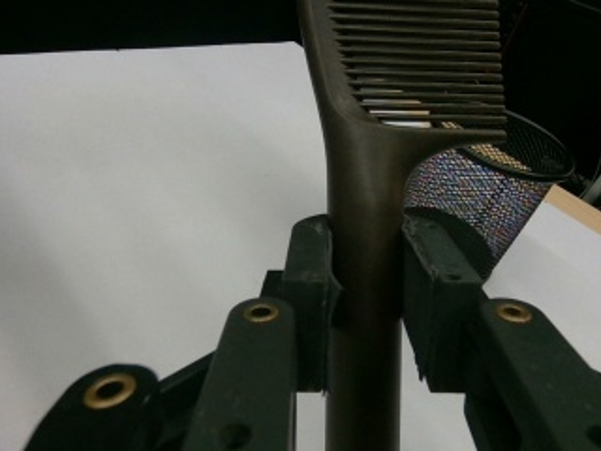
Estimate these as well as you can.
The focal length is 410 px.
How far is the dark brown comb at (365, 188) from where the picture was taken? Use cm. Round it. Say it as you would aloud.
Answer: Ten centimetres
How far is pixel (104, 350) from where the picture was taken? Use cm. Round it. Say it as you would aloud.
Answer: Twenty centimetres
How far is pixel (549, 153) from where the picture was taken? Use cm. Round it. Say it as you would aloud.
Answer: Twenty-five centimetres
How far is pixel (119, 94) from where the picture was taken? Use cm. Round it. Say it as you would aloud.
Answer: Thirty-eight centimetres
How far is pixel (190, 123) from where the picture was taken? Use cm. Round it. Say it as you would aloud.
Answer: Thirty-seven centimetres
